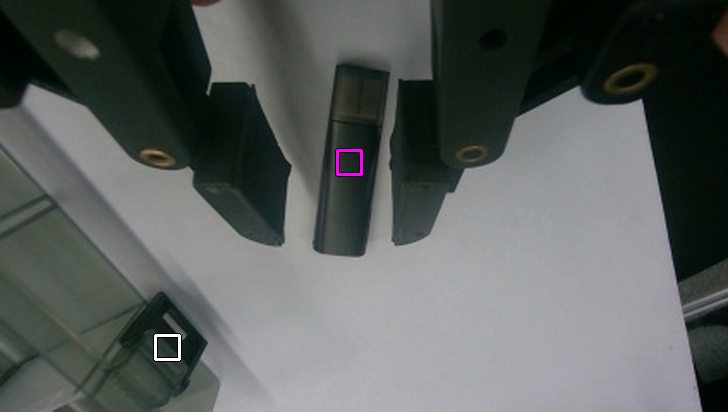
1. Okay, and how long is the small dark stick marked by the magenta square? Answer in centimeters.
6.0 cm
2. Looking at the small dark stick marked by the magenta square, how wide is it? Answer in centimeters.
1.7 cm
